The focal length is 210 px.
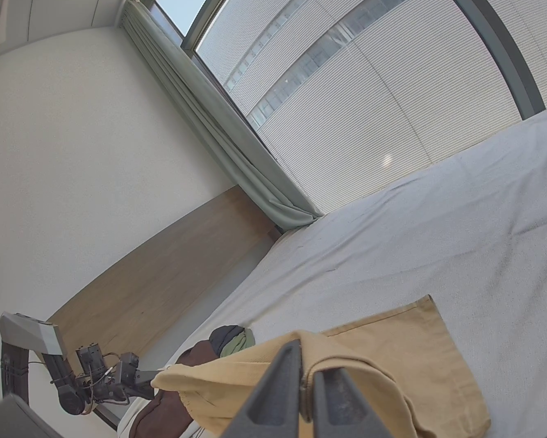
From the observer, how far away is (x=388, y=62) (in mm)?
778

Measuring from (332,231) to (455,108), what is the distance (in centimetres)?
82.6

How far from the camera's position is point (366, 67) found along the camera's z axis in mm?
850

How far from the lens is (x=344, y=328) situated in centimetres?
35.3

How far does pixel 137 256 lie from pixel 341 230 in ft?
3.144

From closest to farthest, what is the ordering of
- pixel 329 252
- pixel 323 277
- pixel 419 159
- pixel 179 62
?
1. pixel 323 277
2. pixel 329 252
3. pixel 419 159
4. pixel 179 62

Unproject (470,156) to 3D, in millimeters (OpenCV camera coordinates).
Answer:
(714, -245, 568)

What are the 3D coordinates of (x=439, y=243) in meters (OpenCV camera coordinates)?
(0.349, 0.049, 0.363)

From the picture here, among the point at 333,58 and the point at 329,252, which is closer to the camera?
the point at 329,252

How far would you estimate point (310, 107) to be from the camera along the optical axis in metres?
1.106

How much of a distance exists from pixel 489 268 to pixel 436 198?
1.184 feet

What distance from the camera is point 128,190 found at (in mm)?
1057

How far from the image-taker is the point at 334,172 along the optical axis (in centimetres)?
119.0

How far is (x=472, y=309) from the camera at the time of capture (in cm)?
20.2

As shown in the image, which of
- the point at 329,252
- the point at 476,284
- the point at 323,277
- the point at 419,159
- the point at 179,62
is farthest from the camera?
the point at 179,62

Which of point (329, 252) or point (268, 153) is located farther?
point (268, 153)

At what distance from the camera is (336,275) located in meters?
0.558

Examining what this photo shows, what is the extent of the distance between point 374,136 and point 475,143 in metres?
0.512

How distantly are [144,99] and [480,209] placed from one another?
6.088 feet

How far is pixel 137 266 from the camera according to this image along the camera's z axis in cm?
92.8

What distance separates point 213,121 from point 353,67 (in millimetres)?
862

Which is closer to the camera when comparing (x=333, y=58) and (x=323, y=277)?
(x=323, y=277)

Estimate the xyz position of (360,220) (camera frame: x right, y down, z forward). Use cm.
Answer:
(34.0, 0.5, 78.9)
